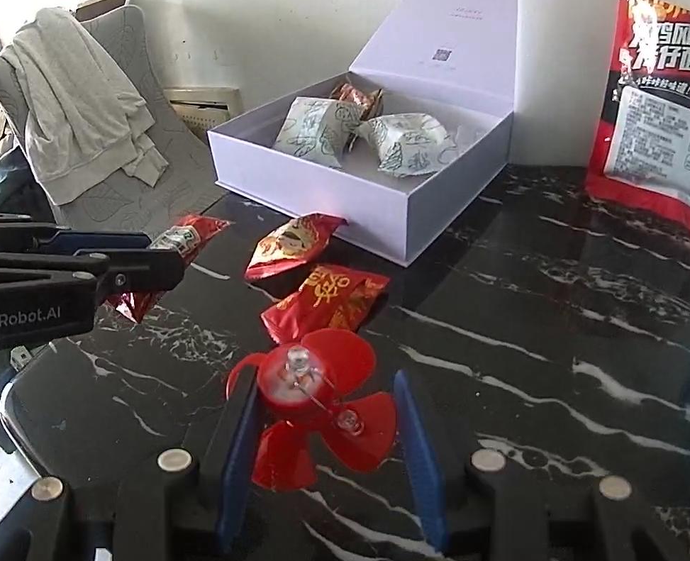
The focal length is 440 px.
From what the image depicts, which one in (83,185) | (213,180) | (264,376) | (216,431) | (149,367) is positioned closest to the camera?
(216,431)

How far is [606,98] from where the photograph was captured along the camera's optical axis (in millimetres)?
327

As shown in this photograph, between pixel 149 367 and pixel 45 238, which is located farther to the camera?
pixel 149 367

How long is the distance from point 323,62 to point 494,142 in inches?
22.70

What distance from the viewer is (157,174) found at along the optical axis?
0.908 meters

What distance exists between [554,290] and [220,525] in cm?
28.0

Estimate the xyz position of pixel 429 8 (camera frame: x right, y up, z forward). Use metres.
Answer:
(0.114, 0.354, 0.485)

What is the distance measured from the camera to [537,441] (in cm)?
20.4

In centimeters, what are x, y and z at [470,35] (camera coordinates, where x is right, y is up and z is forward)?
(15.2, 28.8, 44.3)

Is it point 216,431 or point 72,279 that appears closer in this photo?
point 216,431

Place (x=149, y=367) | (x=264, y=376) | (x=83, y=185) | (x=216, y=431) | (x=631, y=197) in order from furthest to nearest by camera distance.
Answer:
1. (x=83, y=185)
2. (x=631, y=197)
3. (x=149, y=367)
4. (x=264, y=376)
5. (x=216, y=431)

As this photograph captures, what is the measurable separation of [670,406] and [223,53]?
1.051 meters

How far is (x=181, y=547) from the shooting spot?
0.060 meters

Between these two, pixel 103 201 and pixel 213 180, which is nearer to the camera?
pixel 103 201

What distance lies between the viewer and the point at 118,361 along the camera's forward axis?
10.21 inches

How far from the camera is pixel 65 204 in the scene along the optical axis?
732 millimetres

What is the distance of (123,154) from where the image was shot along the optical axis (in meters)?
0.841

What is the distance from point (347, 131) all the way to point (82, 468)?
0.374 meters

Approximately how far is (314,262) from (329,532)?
7.60 inches

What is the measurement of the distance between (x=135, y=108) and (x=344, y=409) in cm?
97.4

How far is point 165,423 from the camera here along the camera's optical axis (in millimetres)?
225

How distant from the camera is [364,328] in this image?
0.272 metres

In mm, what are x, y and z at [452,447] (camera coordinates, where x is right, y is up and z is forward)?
(22, -33, 81)
